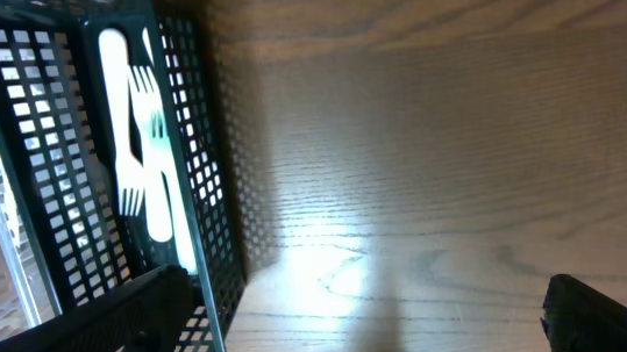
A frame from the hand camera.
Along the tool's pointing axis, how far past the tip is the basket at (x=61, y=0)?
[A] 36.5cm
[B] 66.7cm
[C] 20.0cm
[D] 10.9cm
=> [C]
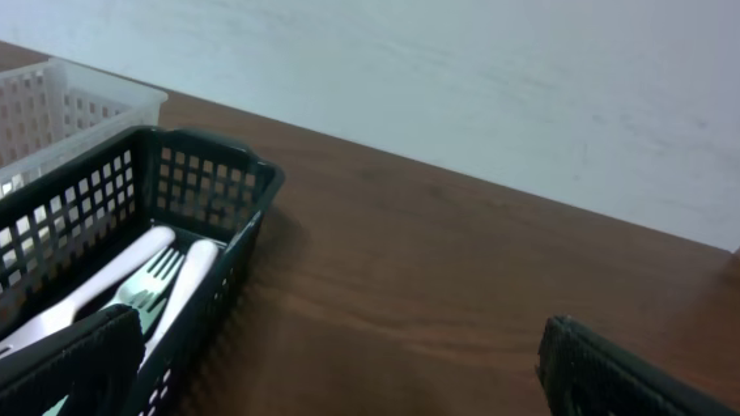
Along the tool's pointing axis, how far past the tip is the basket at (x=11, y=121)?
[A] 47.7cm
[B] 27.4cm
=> [B]
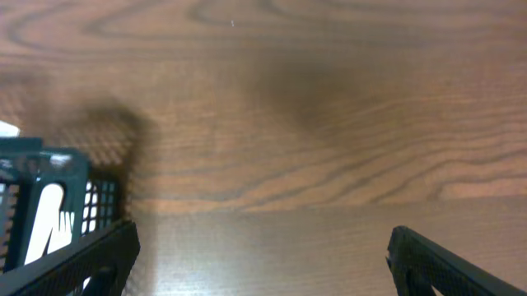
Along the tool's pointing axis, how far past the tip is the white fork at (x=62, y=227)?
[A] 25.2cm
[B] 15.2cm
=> [B]
